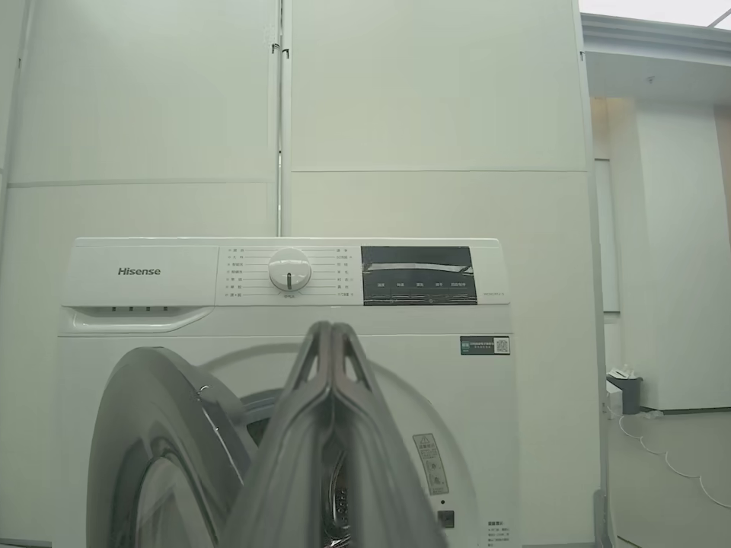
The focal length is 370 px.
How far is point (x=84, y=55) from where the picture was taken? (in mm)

roughly 1054 millimetres

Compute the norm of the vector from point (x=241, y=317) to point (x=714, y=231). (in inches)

roughly 141.8 inches

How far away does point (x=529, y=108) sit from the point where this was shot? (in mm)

roughly 1153 millimetres

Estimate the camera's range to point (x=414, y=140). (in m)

roughly 1.113 metres

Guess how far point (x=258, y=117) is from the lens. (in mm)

roughly 1082 millimetres

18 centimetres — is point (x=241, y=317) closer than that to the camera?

no

